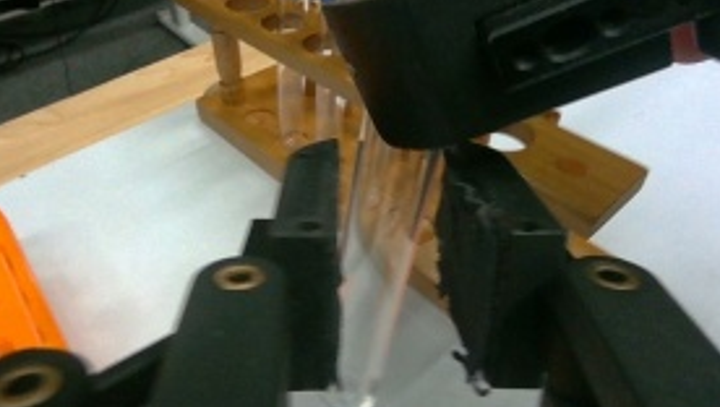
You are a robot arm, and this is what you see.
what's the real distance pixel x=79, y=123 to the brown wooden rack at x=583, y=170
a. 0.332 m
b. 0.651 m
a. 0.332 m
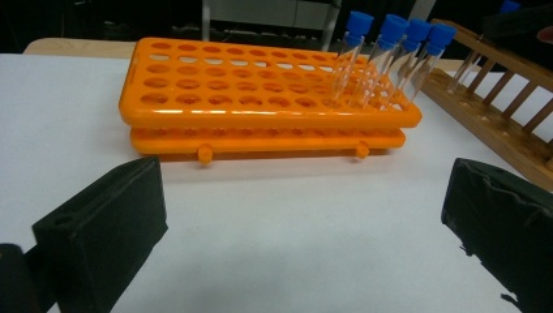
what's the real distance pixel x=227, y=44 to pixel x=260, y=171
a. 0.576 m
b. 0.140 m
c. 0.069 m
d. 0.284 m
b. 0.140 m
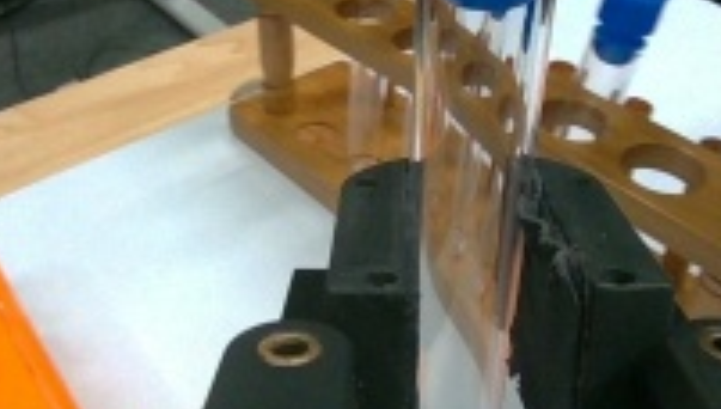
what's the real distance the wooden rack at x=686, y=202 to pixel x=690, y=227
0.010 m
